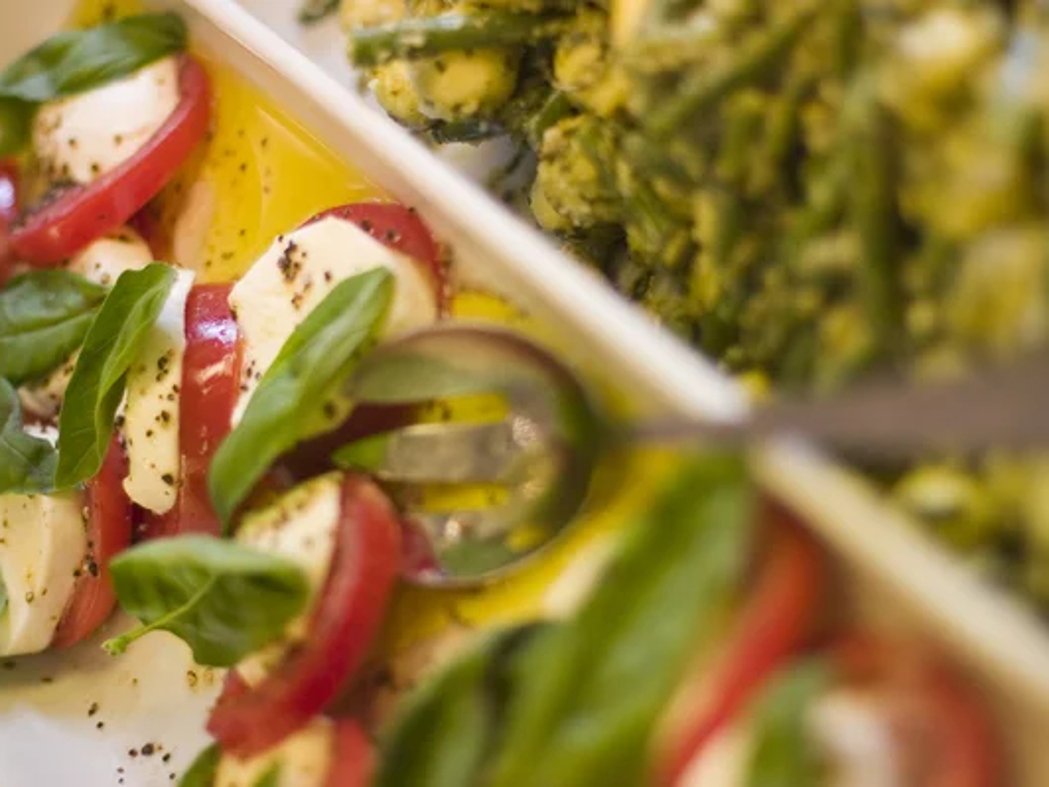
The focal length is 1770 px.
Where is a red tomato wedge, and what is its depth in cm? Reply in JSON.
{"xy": [326, 634], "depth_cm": 30.8}
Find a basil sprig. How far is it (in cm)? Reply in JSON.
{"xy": [300, 385], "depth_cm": 32.1}
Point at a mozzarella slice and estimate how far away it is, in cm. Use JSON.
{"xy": [156, 405], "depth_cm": 36.4}
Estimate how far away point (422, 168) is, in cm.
32.8
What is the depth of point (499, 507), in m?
0.306
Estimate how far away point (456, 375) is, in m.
0.312
